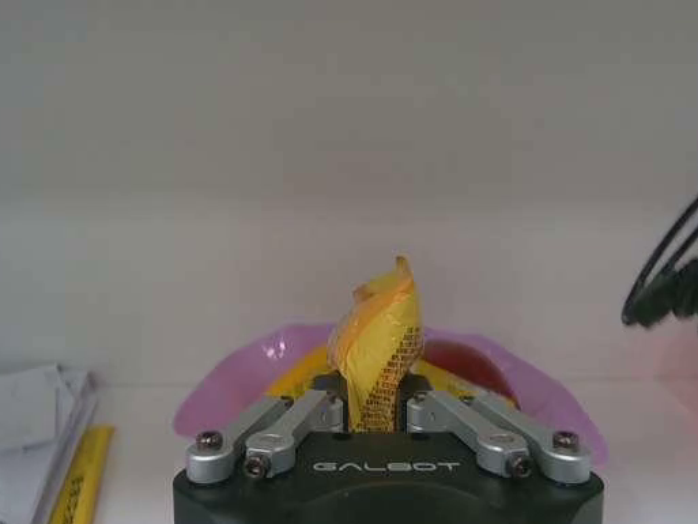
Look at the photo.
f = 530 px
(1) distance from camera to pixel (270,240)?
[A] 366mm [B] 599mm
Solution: A
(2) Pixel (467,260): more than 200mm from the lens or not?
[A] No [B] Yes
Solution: B
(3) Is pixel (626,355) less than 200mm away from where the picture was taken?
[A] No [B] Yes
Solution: A
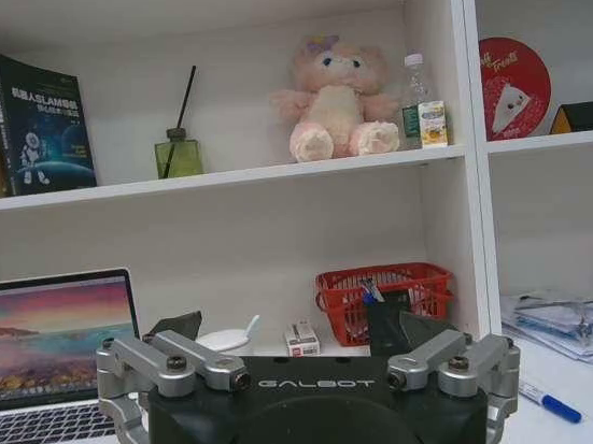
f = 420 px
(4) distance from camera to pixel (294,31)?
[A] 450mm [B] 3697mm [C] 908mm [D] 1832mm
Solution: C
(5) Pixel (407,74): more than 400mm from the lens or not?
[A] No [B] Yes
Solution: B
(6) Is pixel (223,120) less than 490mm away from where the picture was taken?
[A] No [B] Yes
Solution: A
